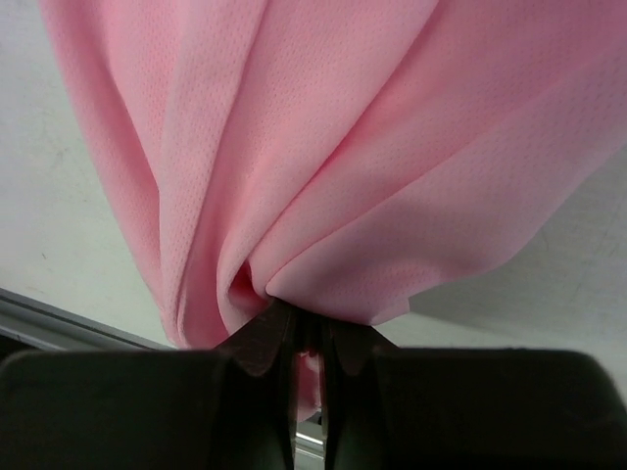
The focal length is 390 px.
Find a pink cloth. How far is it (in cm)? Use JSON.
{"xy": [340, 157], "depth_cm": 11.2}
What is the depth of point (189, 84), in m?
0.11
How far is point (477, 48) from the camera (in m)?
0.10
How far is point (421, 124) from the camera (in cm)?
10.5
